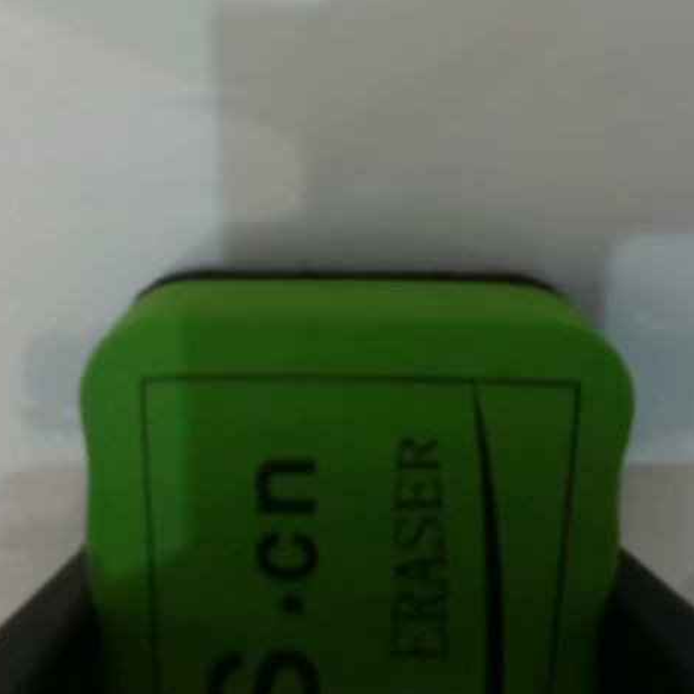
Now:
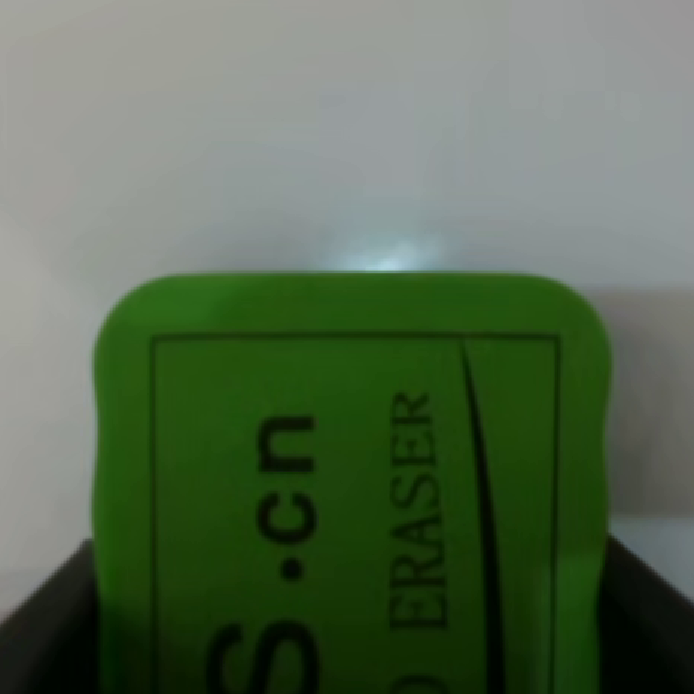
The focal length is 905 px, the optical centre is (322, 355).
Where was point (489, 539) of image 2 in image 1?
moved
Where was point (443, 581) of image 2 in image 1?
moved
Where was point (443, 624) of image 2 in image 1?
moved
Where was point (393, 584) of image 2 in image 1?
moved
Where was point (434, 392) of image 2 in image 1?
moved
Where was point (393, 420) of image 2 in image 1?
moved
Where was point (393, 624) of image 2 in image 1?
moved
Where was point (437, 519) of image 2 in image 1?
moved
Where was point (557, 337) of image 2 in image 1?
moved
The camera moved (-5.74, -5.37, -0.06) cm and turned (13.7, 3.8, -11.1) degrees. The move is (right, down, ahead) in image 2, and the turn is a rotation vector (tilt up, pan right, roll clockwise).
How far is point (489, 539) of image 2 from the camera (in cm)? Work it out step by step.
Same point in image 1: it moved, so can't triangulate
Depth ≈ 9.7 cm
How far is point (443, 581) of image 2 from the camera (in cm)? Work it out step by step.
Same point in image 1: it moved, so can't triangulate
Depth ≈ 9.7 cm
